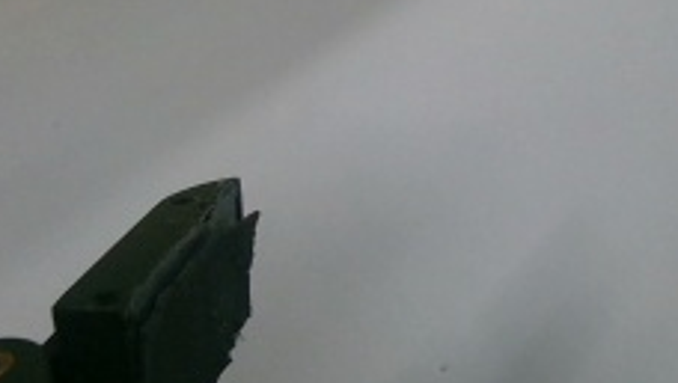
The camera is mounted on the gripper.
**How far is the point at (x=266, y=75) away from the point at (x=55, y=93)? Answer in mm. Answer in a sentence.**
The point at (x=266, y=75) and the point at (x=55, y=93) sit about 61 millimeters from each other.

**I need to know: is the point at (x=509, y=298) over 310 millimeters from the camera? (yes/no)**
no

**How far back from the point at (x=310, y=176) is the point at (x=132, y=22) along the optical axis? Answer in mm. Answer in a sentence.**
Along the optical axis, the point at (x=132, y=22) is offset behind the point at (x=310, y=176) by 36 millimeters.

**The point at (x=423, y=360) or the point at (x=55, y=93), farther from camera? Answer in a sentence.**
In terms of distance to the camera, between the point at (x=423, y=360) and the point at (x=55, y=93) the larger belongs to the point at (x=55, y=93).

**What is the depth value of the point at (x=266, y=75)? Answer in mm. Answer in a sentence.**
The distance between the lens and the point at (x=266, y=75) is 205 millimeters.

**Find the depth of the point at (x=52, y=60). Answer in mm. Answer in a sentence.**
The range from the camera to the point at (x=52, y=60) is 209 millimeters.

